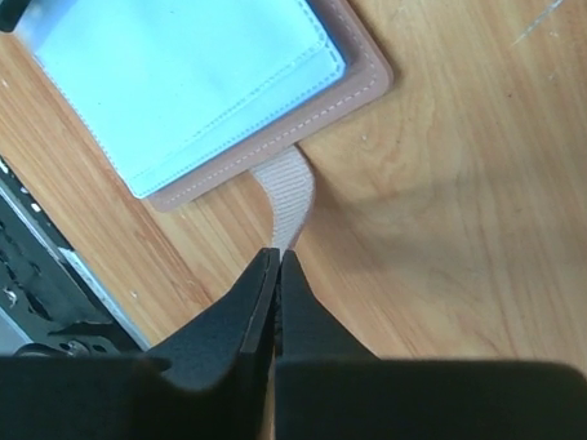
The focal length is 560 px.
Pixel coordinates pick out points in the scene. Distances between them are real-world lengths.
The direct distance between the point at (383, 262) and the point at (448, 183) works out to 4.0 centimetres.
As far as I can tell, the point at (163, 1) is 14.3 centimetres from the camera.
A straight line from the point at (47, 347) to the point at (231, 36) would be 27.7 centimetres long.
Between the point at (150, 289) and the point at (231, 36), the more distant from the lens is the point at (150, 289).
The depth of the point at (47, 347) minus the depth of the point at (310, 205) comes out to 17.6 centimetres.
